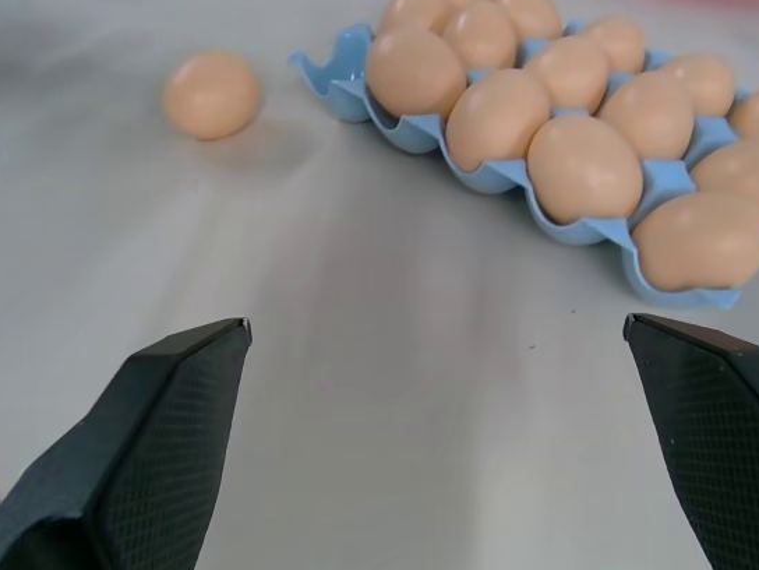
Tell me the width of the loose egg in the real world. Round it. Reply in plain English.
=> Maybe 2 inches.
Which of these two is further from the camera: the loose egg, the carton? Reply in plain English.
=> Farther: the loose egg
